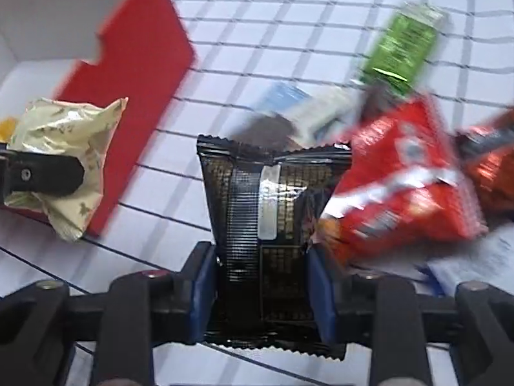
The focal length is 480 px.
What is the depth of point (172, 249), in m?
0.33
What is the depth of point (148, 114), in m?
0.41
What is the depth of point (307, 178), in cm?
13.8
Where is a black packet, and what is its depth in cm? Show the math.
Location: (267, 198)
Edges: (267, 347), (274, 151)
Size in the image = sqrt((274 - 267)**2 + (347 - 151)**2) = 196 px
Actual size ~ 5.7 cm
Distance = focal length * actual size / size in the image = 480 * 5.7 / 196 = 14.0 cm
